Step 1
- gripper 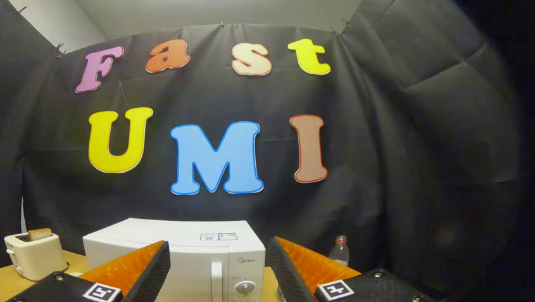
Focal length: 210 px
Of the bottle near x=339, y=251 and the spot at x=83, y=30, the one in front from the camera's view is the bottle near x=339, y=251.
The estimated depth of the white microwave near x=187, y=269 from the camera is 318 millimeters.
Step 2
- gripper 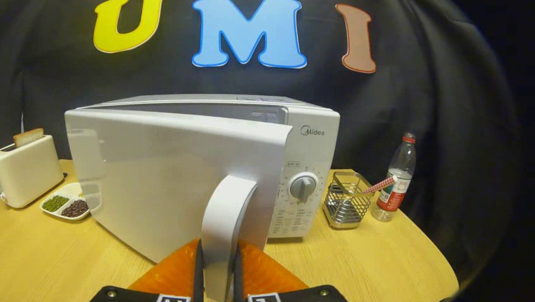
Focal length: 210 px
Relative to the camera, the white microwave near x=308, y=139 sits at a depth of 258 millimeters.
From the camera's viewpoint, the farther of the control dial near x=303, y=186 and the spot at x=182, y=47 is the spot at x=182, y=47.
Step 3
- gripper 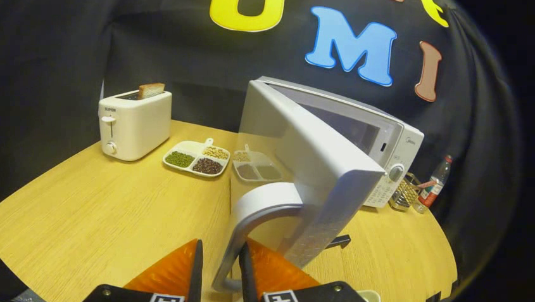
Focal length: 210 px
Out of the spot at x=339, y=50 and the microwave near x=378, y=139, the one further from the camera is the spot at x=339, y=50.
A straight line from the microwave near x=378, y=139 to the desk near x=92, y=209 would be 606 millimeters long.
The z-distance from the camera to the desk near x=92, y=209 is 260 millimeters.
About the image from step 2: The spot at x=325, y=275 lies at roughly 260 millimeters from the camera.
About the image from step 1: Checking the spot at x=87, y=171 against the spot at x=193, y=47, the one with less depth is the spot at x=87, y=171.
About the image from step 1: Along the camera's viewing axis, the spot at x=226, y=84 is 834 millimeters out.
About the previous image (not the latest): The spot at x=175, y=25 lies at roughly 497 millimeters from the camera.
